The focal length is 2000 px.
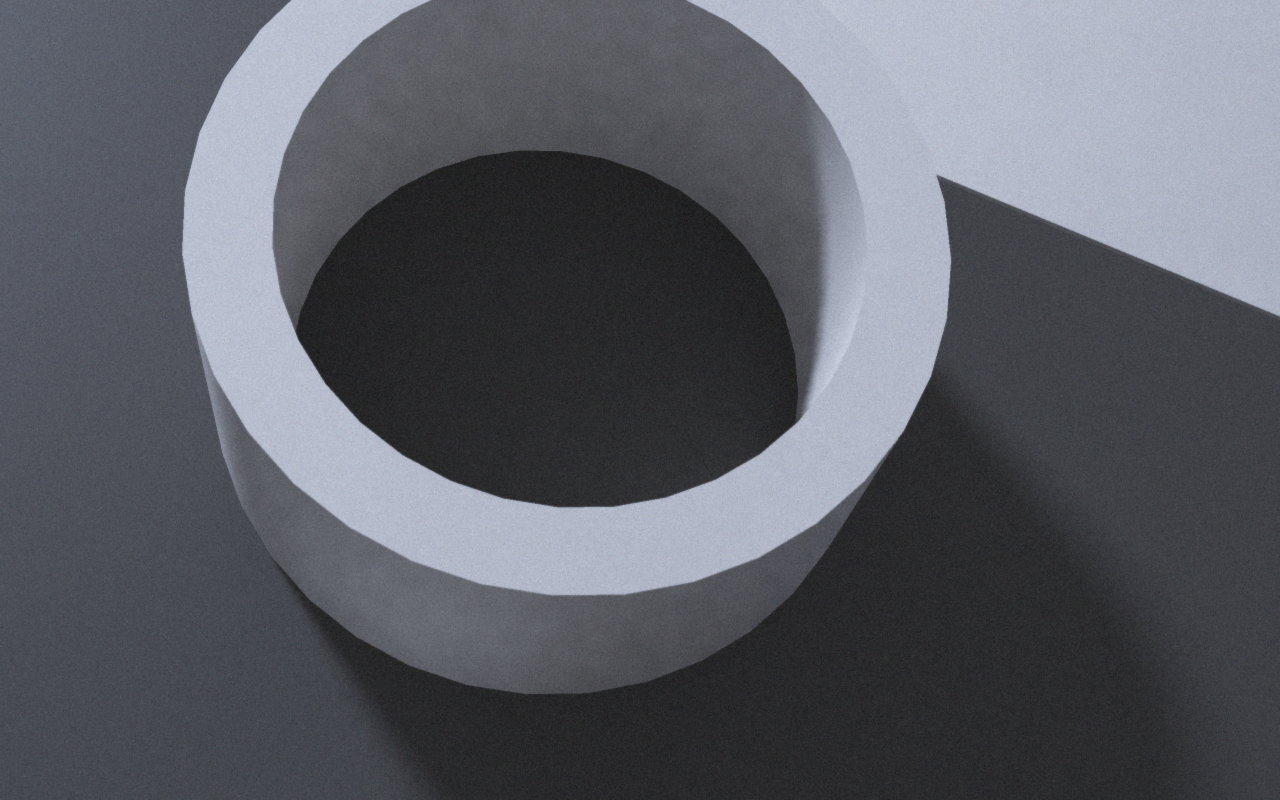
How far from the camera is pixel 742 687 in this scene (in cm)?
28.3

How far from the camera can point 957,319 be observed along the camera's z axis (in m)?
0.310

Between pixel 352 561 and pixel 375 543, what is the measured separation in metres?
0.013

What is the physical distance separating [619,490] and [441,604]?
51 mm

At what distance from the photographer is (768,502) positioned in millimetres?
243

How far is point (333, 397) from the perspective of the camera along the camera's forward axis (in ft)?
0.793

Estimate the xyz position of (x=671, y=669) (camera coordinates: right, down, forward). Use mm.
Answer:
(4, 38, 281)

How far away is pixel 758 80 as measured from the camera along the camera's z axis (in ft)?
0.902

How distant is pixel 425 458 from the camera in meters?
0.291

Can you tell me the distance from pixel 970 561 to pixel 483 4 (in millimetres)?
107

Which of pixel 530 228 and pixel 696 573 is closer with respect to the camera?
pixel 696 573

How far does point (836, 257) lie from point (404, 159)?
0.069 meters

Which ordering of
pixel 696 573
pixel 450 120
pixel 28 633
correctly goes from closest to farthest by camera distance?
1. pixel 696 573
2. pixel 28 633
3. pixel 450 120

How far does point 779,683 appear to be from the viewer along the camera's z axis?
0.933 ft

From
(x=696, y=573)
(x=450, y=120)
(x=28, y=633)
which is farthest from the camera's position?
(x=450, y=120)

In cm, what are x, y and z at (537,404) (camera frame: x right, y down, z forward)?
(-1.5, 0.1, 29.6)

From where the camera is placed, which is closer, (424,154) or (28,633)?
(28,633)

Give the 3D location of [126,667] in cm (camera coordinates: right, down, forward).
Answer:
(-7.1, 3.7, 27.5)

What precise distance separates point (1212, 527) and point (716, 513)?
0.098 m

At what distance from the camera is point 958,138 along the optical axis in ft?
3.689

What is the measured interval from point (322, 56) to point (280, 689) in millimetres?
87

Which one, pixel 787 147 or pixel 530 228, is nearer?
pixel 787 147

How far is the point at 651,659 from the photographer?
27.0 centimetres
